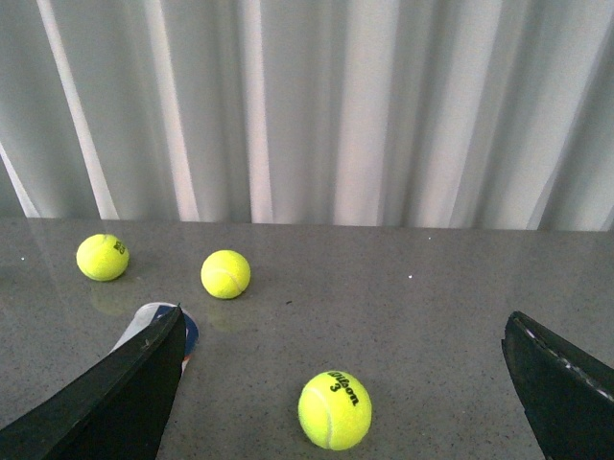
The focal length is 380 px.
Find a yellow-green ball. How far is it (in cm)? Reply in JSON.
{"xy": [333, 409], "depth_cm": 32.6}
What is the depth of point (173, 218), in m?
0.770
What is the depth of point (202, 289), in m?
0.551
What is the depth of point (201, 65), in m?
0.610
